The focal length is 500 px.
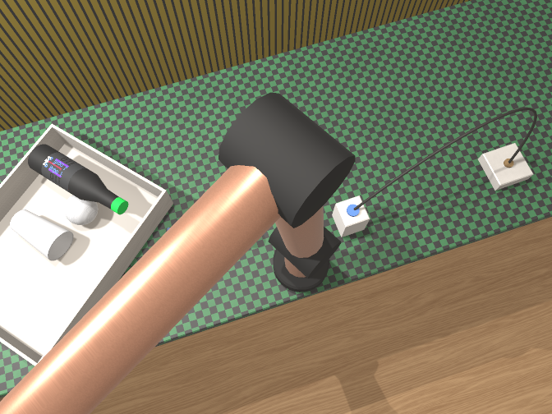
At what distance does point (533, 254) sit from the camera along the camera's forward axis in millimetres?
1727

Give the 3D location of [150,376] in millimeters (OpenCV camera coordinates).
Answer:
(-401, 543, 1593)

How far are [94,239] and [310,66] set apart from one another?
24.97 inches

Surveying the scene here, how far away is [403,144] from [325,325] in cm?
75.5

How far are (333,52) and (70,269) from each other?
30.63 inches

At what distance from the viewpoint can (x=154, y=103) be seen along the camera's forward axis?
3.820ft

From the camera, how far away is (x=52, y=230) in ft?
3.245

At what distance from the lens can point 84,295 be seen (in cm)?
100.7

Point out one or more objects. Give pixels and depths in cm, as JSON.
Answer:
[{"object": "ball", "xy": [80, 210], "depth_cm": 100.4}, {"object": "cup", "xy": [42, 234], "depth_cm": 98.3}, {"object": "bottle", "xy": [74, 177], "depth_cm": 97.7}]

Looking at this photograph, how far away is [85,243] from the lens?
3.428ft

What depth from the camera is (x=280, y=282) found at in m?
1.002

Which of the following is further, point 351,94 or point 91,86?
point 91,86

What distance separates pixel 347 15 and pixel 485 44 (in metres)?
0.480

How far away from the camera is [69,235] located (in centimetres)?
103.0

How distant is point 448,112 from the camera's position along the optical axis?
115.2 cm

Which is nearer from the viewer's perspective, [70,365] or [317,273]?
[70,365]

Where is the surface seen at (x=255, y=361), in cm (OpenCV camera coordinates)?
(-6.5, 49.9, 160.8)

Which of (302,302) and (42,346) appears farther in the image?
(302,302)
